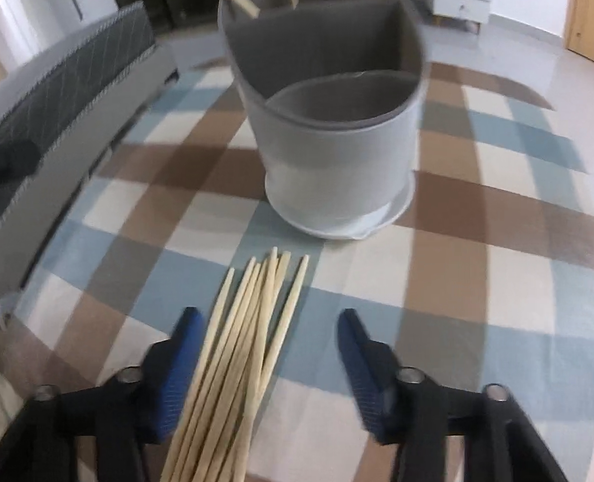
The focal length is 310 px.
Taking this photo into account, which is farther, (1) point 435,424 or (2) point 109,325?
(2) point 109,325

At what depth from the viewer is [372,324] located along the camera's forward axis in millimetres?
185

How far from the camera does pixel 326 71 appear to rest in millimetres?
171

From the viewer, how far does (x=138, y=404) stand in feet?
0.214

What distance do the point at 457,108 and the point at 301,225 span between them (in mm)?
247

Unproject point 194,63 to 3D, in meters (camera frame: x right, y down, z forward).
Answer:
(-0.491, -0.878, 1.280)

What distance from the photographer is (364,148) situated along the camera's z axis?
14.6cm

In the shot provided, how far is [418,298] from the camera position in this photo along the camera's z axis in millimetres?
190

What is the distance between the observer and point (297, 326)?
19.0 cm

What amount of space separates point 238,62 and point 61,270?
254mm

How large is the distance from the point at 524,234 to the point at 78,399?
0.946ft

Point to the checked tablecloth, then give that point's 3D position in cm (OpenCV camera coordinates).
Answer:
(489, 277), at (13.9, 2.6, 18.9)

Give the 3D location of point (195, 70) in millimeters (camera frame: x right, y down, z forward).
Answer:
(-162, -281, 431)

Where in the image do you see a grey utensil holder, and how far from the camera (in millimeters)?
(339, 108), 152 millimeters

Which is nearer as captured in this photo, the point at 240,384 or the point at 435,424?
the point at 435,424

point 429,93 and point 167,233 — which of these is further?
point 429,93

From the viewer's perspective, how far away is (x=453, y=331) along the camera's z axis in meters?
0.174

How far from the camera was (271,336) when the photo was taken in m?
0.188

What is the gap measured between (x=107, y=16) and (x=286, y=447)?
1322 millimetres
